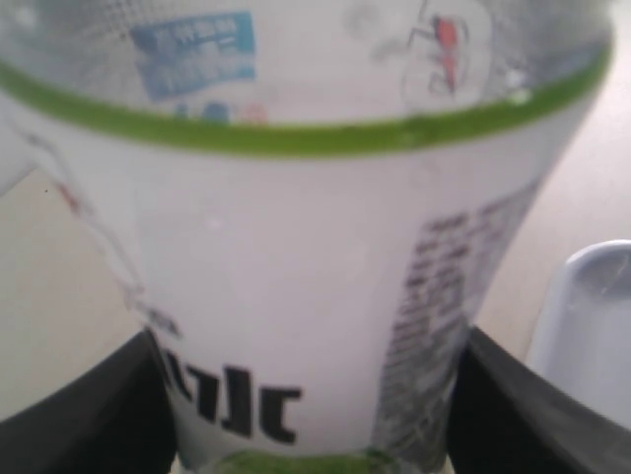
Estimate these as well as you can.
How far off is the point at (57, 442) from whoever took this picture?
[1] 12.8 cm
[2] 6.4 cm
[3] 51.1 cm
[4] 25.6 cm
2

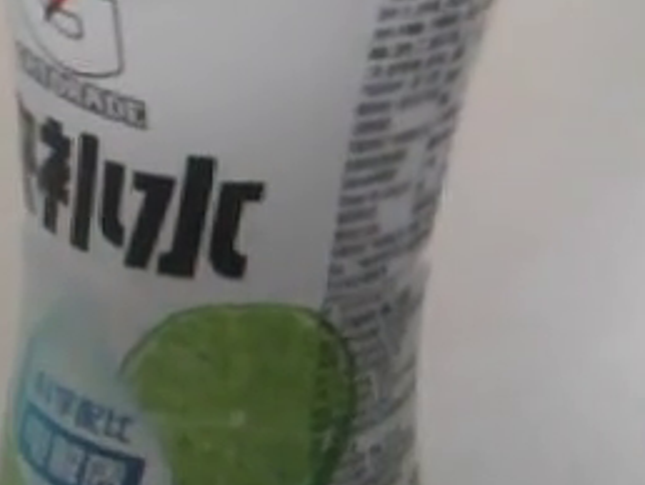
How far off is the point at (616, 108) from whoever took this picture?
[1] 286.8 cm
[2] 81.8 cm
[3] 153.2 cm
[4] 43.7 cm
4

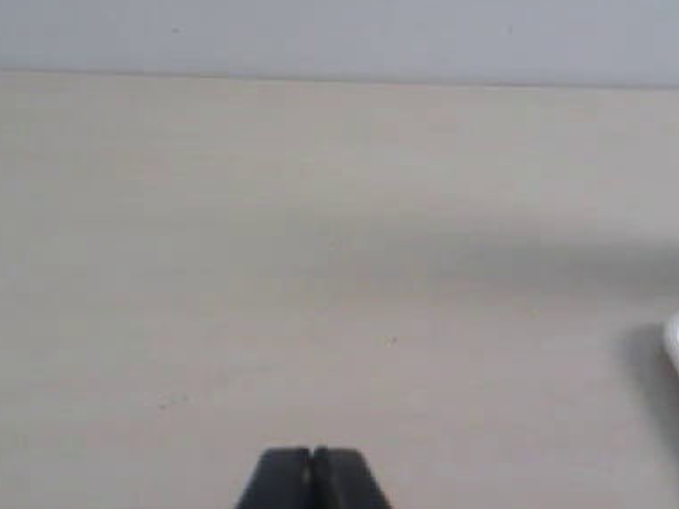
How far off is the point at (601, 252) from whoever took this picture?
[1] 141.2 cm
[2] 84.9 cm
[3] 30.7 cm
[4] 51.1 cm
4

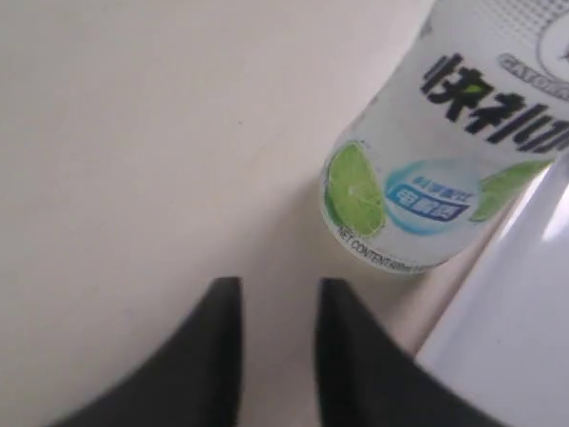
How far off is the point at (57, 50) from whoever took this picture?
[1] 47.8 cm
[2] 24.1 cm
2

